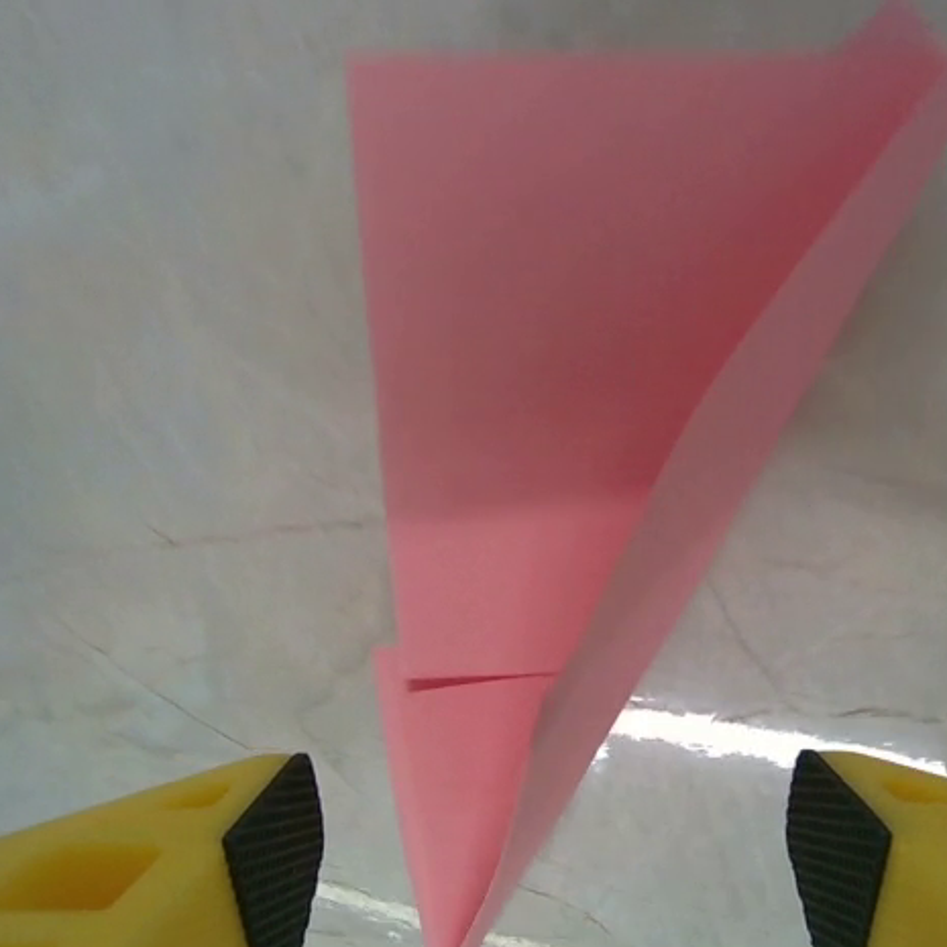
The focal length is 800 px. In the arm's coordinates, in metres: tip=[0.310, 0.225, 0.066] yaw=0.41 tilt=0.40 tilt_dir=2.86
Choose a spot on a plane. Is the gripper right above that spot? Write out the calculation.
Plane: pixel (510, 449)
Going straight down, the gripper lands at: (647, 622)
Offset right in the image ~ -0.026 m
Offset up in the image ~ 0.031 m
Image right, in the arm's axes = (cos(yaw), sin(yaw)) = (cos(0.41), sin(0.41)) = (0.917, 0.399)
Image up, in the arm's axes = (-sin(yaw), cos(yaw)) = (-0.399, 0.917)
Move = offset right * image right + offset up * image up = -0.026 * (0.917, 0.399) + 0.031 * (-0.399, 0.917) = (-0.036, 0.018) m
Goal = tip + move = (0.310, 0.225) + (-0.036, 0.018) = (0.274, 0.243) m
Distance to move = sqrt((-0.036)**2 + 0.018**2) = 0.040 m
Lined up (within 0.02 m)? 0.040 >= 0.02, so no
